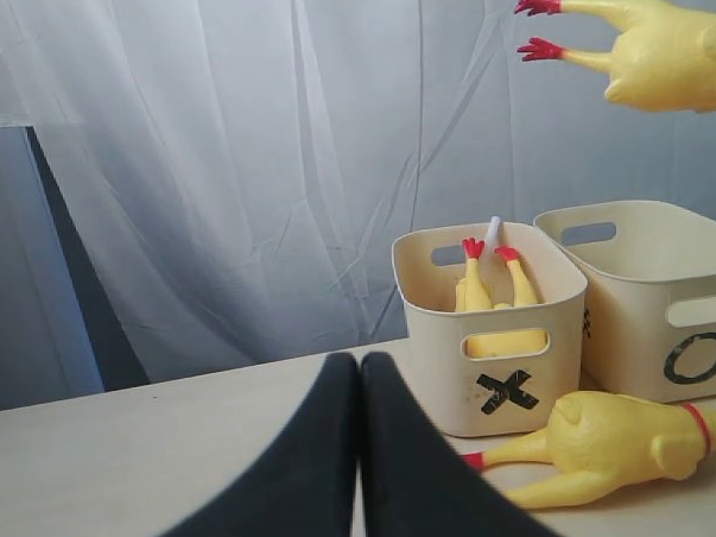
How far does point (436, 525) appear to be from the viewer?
6.4 centimetres

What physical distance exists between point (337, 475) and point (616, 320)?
56.6cm

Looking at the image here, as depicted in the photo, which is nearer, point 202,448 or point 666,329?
point 666,329

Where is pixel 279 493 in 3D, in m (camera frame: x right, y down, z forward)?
(-0.009, 0.026, 0.070)

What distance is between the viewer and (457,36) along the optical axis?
2.586 ft

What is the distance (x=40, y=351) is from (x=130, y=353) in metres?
0.138

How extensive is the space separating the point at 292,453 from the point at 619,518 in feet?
1.605

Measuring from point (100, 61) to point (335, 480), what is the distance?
33.27 inches

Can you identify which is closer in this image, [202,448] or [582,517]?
[582,517]

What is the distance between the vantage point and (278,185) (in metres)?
0.855

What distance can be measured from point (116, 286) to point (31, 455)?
36.2 centimetres

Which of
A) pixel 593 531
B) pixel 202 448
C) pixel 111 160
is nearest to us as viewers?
pixel 593 531

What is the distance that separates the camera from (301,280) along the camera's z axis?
923mm

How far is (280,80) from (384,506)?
30.86 inches

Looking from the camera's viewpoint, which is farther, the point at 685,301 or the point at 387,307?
the point at 387,307

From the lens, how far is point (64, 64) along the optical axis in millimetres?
786

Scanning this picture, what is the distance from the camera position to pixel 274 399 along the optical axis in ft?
2.263

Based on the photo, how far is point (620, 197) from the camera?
3.011 ft

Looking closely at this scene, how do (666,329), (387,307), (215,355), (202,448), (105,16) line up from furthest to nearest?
(215,355) > (387,307) > (105,16) > (202,448) > (666,329)

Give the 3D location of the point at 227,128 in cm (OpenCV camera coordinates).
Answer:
(-18.5, -19.7, 81.8)

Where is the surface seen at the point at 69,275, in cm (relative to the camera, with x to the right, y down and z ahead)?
(-45.9, 1.0, 93.8)

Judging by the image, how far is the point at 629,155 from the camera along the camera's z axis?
35.10 inches

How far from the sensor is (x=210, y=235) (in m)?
0.885
